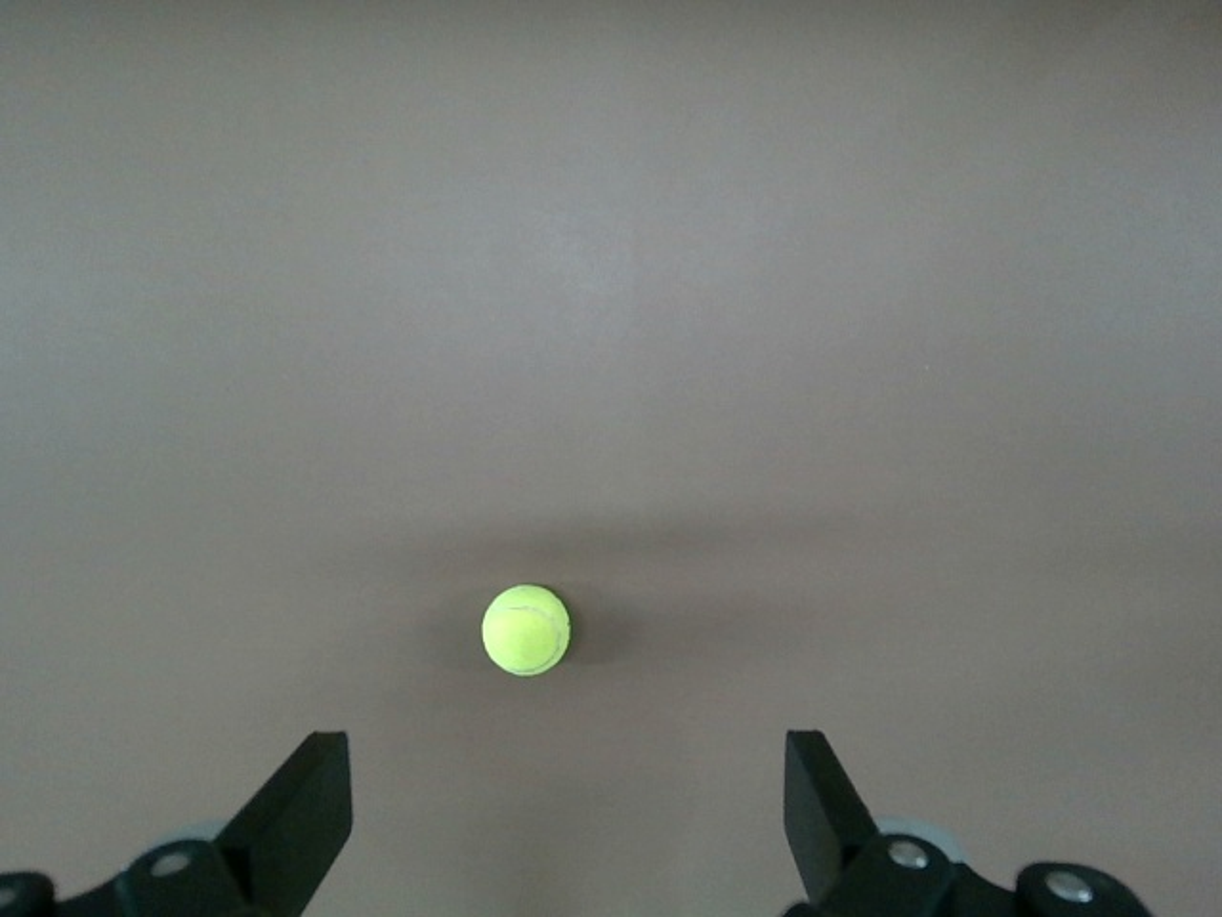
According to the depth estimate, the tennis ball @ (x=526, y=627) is 21.5 inches from the camera.
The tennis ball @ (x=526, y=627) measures 2.6 inches across.
